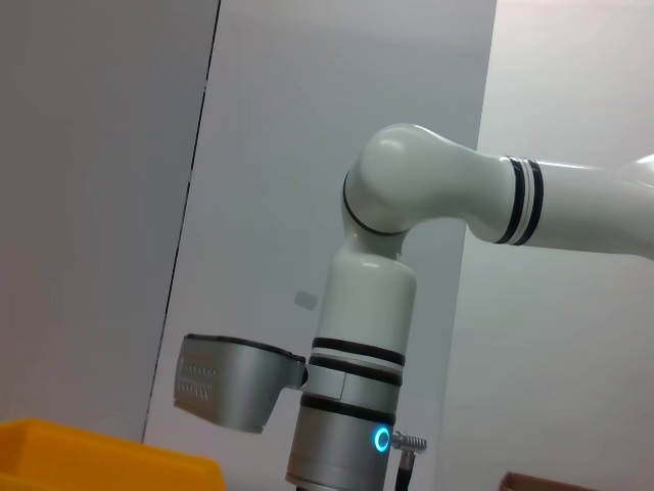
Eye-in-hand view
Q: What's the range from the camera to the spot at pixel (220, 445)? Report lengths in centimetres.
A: 86 cm or so.
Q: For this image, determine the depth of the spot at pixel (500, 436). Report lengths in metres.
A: The depth is 2.50 m.
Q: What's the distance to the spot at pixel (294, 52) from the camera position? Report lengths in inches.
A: I'd say 37 in.
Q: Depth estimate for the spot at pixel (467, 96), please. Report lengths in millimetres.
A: The camera is 873 mm from the spot at pixel (467, 96).
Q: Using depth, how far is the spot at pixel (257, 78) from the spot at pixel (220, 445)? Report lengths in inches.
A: Approximately 21 in.
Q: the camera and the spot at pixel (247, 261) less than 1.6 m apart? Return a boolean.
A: True
